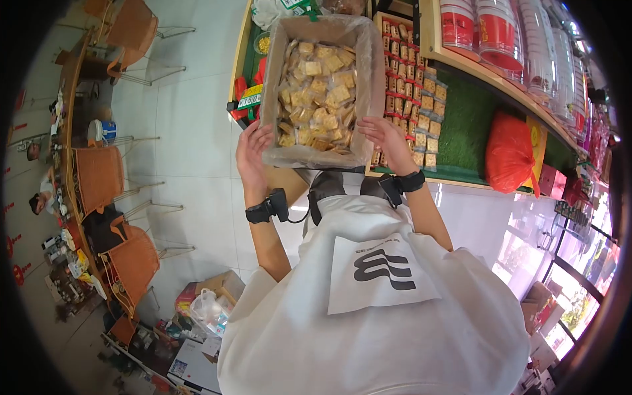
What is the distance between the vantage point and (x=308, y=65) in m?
0.592

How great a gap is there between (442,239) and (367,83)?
0.440m

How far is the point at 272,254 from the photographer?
42.3cm

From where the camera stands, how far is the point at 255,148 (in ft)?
1.444

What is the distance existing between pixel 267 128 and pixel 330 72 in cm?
37.4

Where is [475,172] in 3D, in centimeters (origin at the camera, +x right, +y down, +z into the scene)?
(76.3, -11.6, 75.1)

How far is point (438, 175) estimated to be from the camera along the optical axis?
2.435 ft

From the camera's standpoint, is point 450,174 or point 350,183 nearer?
point 450,174

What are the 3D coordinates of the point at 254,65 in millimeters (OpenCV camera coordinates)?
(-255, -548, 690)

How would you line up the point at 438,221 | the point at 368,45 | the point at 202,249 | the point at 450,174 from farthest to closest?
the point at 202,249 → the point at 450,174 → the point at 368,45 → the point at 438,221

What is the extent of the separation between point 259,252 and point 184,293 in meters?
1.775

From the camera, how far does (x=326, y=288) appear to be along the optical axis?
277mm

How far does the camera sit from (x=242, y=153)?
363 millimetres

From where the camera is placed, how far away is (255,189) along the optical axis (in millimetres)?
390

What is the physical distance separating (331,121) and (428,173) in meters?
0.453

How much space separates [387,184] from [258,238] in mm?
294

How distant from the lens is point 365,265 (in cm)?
29.7

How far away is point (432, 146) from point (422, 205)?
1.572 feet

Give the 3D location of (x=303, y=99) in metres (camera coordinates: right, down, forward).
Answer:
(-0.041, -0.324, 0.622)

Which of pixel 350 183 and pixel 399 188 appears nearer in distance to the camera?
pixel 399 188

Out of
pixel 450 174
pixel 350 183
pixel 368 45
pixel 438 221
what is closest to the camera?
pixel 438 221

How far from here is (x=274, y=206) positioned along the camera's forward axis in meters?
0.429
